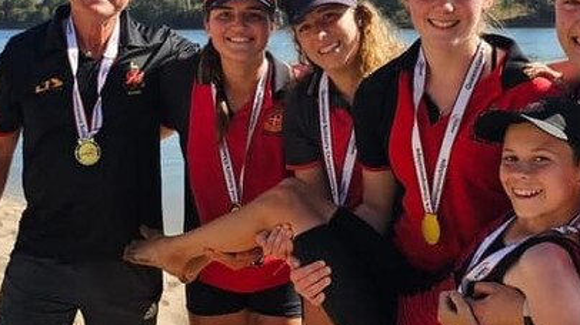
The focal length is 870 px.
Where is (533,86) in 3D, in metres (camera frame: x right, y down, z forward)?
(0.79, -0.25, 2.77)

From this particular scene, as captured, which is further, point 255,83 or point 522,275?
point 255,83

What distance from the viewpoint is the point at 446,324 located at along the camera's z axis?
8.26ft

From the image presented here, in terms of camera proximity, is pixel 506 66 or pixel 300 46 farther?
pixel 300 46

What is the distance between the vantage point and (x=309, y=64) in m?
3.66

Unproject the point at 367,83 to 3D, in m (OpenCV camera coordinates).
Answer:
(0.29, -0.29, 3.17)

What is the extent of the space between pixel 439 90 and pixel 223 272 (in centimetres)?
133

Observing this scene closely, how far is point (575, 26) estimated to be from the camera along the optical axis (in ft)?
7.95

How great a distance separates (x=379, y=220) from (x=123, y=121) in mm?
1241

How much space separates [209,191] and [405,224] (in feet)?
3.30

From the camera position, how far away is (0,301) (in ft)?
12.6

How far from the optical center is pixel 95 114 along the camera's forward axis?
148 inches

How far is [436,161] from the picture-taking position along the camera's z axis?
294 cm

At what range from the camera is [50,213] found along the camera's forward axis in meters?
3.82

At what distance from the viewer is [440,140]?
2936 millimetres

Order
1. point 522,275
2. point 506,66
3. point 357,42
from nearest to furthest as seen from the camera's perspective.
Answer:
point 522,275 → point 506,66 → point 357,42

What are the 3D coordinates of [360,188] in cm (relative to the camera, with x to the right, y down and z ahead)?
(29, 11, 348)

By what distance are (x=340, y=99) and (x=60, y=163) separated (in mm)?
1251

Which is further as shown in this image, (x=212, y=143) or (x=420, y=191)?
(x=212, y=143)

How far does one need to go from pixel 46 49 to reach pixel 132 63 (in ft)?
1.19

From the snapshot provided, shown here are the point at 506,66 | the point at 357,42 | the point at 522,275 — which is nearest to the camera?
the point at 522,275

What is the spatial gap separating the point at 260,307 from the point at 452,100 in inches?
54.8

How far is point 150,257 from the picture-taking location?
3.75 metres
